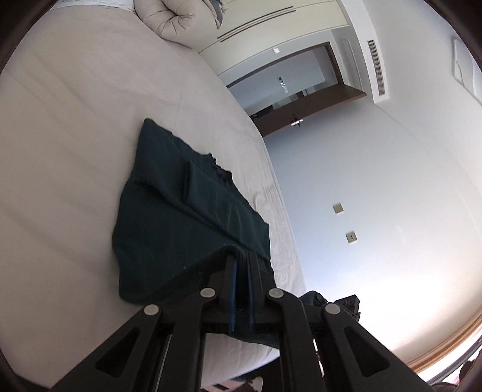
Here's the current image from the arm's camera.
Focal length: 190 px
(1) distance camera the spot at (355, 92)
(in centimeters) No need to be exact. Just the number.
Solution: 196
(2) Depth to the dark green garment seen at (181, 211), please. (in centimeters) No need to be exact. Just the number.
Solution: 30
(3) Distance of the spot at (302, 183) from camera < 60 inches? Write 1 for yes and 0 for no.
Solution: 0
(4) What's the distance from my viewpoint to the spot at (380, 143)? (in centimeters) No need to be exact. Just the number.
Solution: 169
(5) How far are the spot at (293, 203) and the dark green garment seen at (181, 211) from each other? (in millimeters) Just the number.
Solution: 1854
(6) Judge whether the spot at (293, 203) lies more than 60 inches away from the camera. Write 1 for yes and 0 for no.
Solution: 1
